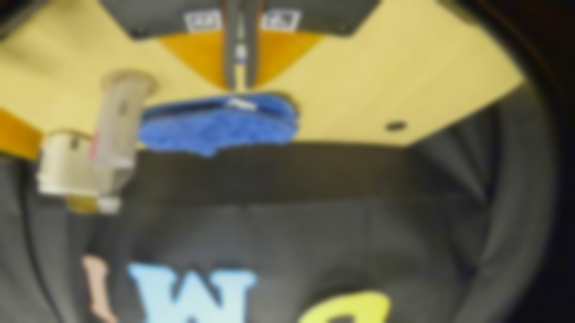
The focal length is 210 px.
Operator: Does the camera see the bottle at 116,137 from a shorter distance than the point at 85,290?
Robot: Yes
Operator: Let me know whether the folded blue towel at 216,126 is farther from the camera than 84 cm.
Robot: No
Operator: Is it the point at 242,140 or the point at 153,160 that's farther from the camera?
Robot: point at 153,160
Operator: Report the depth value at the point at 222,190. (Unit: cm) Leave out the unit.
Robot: 52.2
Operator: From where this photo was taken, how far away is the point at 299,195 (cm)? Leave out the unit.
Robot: 53.3
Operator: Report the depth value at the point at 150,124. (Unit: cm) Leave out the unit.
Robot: 31.9
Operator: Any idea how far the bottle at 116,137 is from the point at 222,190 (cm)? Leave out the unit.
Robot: 36.3
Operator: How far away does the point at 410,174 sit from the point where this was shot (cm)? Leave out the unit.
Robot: 58.8
